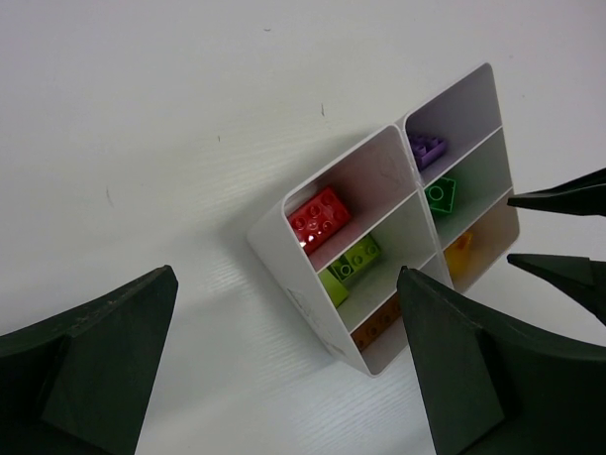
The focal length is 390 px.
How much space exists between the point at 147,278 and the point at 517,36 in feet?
1.75

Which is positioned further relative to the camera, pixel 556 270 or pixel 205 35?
pixel 205 35

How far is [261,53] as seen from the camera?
1.197 ft

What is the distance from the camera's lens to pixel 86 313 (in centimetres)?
9.8

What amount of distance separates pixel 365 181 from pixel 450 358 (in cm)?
21.0

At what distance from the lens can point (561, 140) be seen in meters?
0.47

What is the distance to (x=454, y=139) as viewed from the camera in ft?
1.09

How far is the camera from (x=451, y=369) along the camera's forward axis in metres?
0.10

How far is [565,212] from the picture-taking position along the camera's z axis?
0.808 feet

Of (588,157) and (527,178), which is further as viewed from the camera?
(588,157)

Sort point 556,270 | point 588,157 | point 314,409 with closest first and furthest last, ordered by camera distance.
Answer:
point 556,270, point 314,409, point 588,157

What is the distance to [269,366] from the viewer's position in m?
0.33

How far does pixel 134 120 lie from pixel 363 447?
34.5cm

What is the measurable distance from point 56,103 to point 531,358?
0.35 meters

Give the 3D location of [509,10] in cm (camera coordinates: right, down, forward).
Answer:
(25.7, -27.0, 47.8)

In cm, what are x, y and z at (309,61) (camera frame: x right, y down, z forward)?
(0.6, -16.2, 37.9)

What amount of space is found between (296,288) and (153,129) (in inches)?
7.03

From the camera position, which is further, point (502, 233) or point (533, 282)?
point (533, 282)

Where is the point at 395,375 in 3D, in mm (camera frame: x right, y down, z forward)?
(86, 138, 360)

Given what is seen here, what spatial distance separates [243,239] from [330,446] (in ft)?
0.64

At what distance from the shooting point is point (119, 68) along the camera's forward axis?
0.32 m

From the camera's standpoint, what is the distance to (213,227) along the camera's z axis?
0.33 m

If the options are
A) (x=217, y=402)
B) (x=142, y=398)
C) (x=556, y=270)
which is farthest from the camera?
(x=217, y=402)
